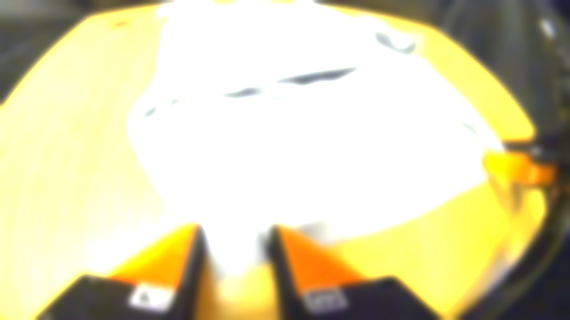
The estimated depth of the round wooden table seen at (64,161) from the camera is five inches.
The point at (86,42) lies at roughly ten inches from the camera.
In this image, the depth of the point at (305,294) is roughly three inches.
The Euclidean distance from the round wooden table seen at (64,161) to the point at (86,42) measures twelve inches.
